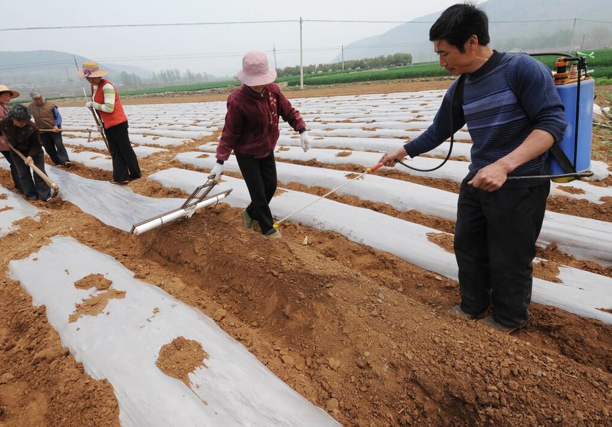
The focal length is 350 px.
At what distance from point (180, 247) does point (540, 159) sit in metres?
2.68

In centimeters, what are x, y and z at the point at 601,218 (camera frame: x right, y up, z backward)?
(248, -4, -301)

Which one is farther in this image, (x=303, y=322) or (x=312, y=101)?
(x=312, y=101)

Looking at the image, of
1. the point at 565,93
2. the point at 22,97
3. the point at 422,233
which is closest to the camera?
the point at 565,93

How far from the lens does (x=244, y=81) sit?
2542 mm

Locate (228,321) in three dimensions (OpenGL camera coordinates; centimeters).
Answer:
(-51, -71, -226)

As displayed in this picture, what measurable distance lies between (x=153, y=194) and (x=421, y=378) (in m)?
3.86

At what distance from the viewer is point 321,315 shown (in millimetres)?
2157

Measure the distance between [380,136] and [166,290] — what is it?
4.46 metres

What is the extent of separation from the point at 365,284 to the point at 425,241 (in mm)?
758

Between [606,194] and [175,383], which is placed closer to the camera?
[175,383]

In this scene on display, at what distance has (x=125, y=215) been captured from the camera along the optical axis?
3.96m

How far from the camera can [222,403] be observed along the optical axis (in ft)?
5.38

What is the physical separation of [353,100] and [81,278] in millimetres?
10231

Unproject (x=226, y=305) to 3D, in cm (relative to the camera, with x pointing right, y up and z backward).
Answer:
(-58, -67, -248)

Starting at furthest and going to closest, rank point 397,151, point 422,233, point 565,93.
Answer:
1. point 422,233
2. point 397,151
3. point 565,93

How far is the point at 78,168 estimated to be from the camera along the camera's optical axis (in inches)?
241

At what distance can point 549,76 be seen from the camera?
1.45 metres

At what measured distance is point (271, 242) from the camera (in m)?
2.83

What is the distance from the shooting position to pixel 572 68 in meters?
1.60

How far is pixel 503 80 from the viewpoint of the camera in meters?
1.54

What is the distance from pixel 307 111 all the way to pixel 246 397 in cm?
922

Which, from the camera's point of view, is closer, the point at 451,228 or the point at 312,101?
the point at 451,228
